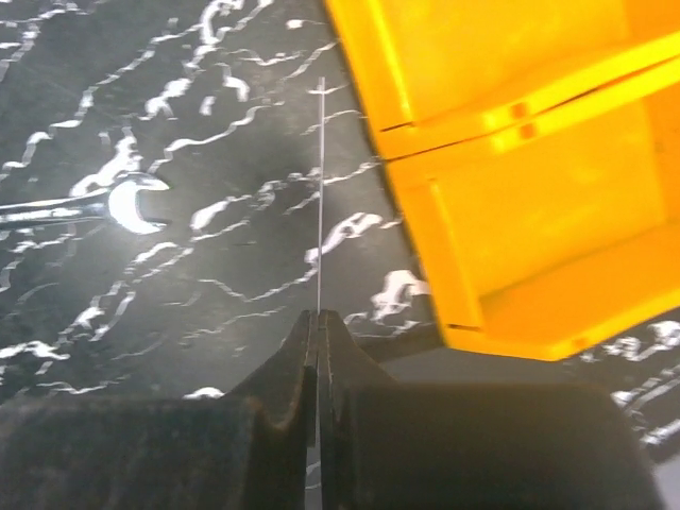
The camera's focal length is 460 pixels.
Depth comparison between the spot at pixel [53, 29] and the spot at pixel [471, 116]: which is farther?
spot at pixel [53, 29]

quick check: the spot at pixel [403, 191] or the spot at pixel [417, 324] closer to cam?
spot at pixel [403, 191]

Can you tell if the thin card at [321, 191] is more than 9 inches away from the camera? Answer yes or no.
yes

What's the distance to the spot at pixel [183, 130] from the camera position, in inches? Roughly is fine. Digits only.
11

